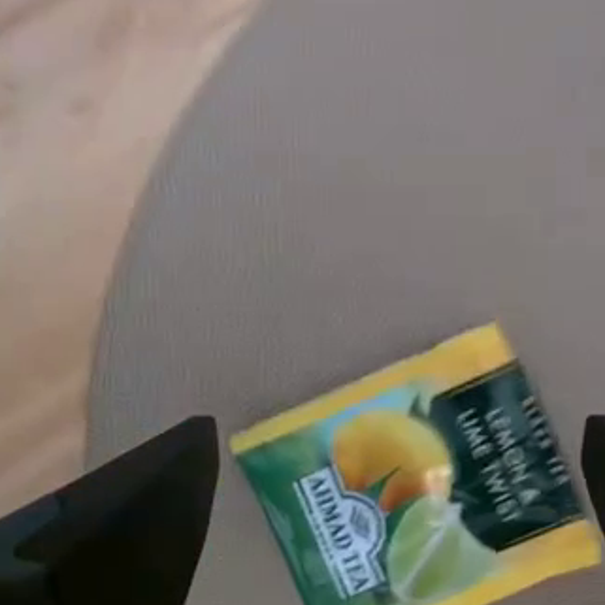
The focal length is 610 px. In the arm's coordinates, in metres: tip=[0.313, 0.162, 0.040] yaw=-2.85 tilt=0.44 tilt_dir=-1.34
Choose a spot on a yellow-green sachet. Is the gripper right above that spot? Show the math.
Yellow-green sachet: pixel (411, 494)
Where the gripper would land: (386, 432)
Error right in the image ≈ 0.007 m
Error up in the image ≈ -0.016 m
Image right, in the arm's axes = (cos(yaw), sin(yaw)) = (cos(-2.85), sin(-2.85)) = (-0.958, -0.287)
Image up, in the arm's axes = (-sin(yaw), cos(yaw)) = (0.287, -0.958)
Move = error right * image right + error up * image up = 0.007 * (-0.958, -0.287) + (-0.016) * (0.287, -0.958) = (-0.011, 0.013) m
Target = tip + move = (0.313, 0.162) + (-0.011, 0.013) = (0.302, 0.175) m
Distance to move = sqrt((-0.011)^2 + 0.013^2) = 0.017 m
Lined up (within 0.02 m)? 0.017 < 0.02, so yes
